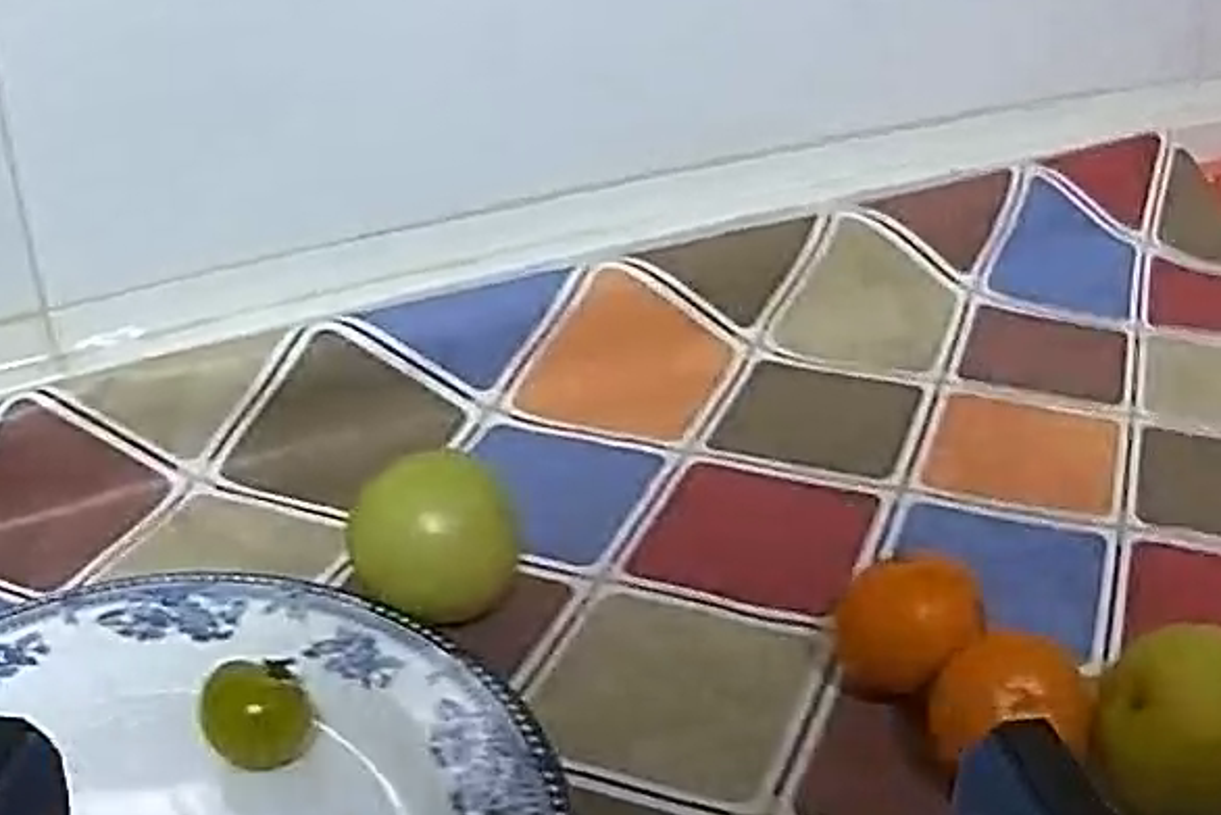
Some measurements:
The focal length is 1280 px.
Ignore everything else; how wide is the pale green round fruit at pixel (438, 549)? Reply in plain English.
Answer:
The pale green round fruit at pixel (438, 549) has a width of 5 cm.
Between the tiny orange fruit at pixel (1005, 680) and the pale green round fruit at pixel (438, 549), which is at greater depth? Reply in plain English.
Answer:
Of the tiny orange fruit at pixel (1005, 680) and the pale green round fruit at pixel (438, 549), the one with the larger depth is the pale green round fruit.
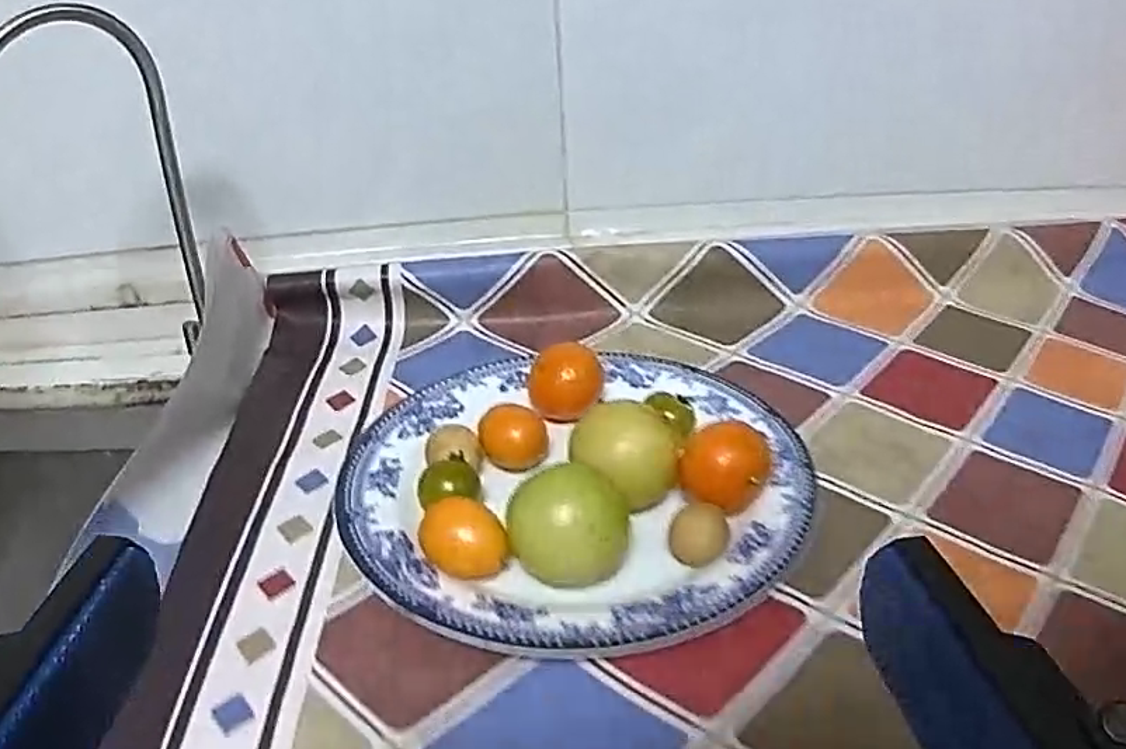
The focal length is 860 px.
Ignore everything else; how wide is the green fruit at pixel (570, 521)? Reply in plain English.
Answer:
The green fruit at pixel (570, 521) has a width of 5 cm.
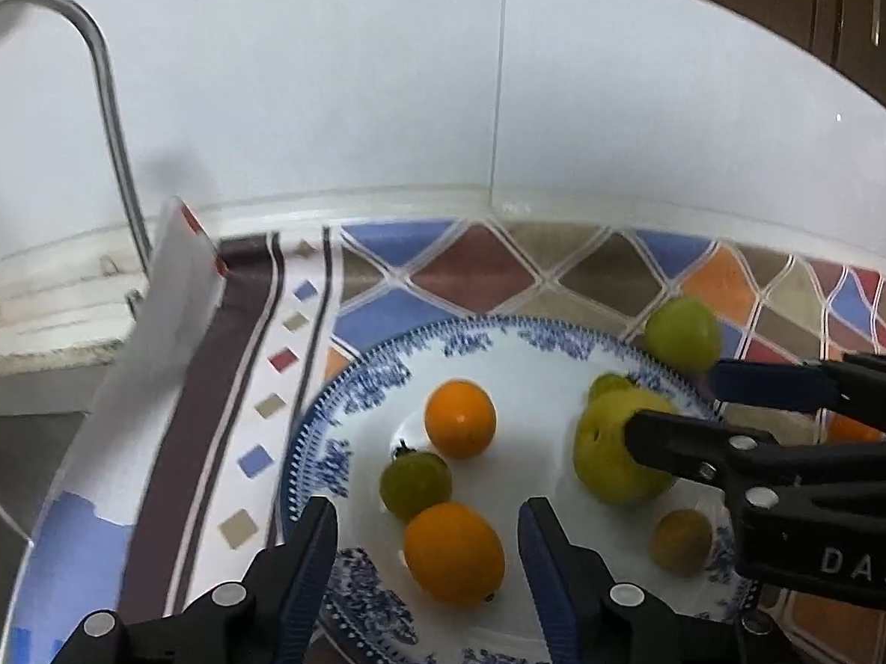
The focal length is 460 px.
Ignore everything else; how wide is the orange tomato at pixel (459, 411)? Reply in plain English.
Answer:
The orange tomato at pixel (459, 411) has a width of 3 cm.
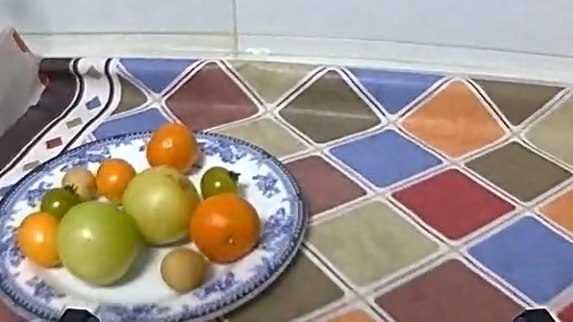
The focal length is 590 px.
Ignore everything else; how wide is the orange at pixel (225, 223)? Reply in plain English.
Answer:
The orange at pixel (225, 223) has a width of 4 cm.
